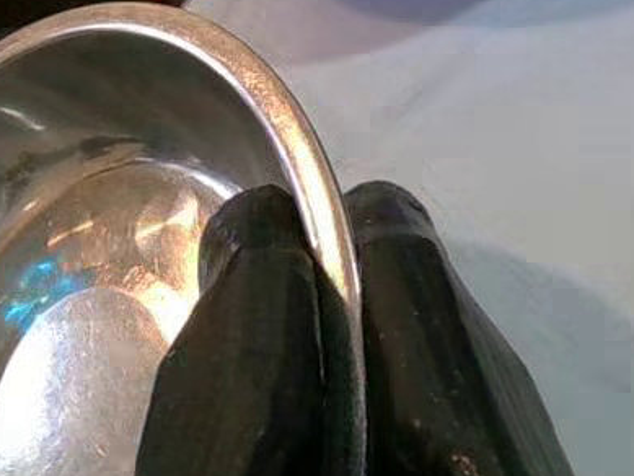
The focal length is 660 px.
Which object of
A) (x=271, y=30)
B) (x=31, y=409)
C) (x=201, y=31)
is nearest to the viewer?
(x=201, y=31)

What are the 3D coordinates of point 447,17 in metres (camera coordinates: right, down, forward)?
(0.036, -0.062, 0.182)

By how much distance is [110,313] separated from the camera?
0.461ft

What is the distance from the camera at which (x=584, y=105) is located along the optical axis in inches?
5.85

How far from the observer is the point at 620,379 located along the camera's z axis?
4.40 inches

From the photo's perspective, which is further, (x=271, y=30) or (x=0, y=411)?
(x=271, y=30)

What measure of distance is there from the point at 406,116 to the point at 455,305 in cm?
10.1

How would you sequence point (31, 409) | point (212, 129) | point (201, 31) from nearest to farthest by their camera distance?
point (201, 31) < point (212, 129) < point (31, 409)

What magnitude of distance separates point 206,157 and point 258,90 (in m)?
0.05

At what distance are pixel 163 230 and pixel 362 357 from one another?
0.08 meters

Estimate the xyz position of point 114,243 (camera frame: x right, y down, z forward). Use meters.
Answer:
(-0.045, 0.001, 0.145)

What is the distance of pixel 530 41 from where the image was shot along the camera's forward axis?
6.51 inches

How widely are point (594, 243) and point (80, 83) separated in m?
0.11

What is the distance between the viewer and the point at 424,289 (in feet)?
0.22

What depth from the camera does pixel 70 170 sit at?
0.15 metres

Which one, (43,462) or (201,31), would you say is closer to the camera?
(201,31)

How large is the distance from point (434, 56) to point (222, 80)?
0.09 m

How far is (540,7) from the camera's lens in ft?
0.56

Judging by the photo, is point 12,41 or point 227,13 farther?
point 227,13

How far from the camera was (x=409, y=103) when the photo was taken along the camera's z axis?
0.16 metres

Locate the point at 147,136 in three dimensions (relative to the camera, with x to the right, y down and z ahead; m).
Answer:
(-0.037, -0.022, 0.140)

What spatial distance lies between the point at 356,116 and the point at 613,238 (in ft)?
0.21

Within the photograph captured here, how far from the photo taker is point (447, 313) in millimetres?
66
